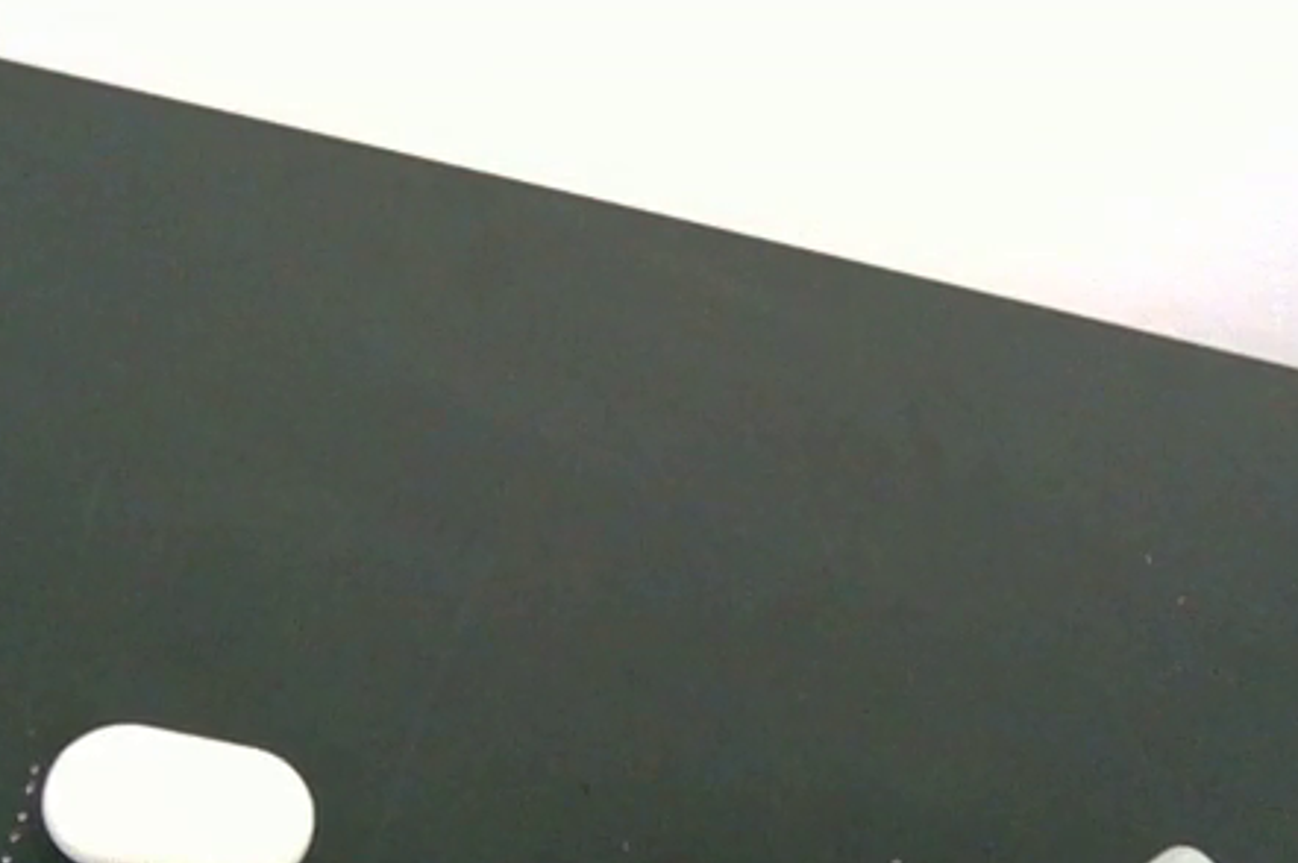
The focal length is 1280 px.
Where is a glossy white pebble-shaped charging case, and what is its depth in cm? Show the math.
Pixel: (171, 805)
Endpoints: (42, 783), (310, 837)
Apparent size = sqrt((310 - 42)**2 + (837 - 783)**2) = 273 px
Real size ~ 6.7 cm
Distance from the camera = focal length * real size / apparent size = 1280 * 6.7 / 273 = 31.4 cm
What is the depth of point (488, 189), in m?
0.61
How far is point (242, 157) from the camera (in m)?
0.56
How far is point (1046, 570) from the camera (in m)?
0.54
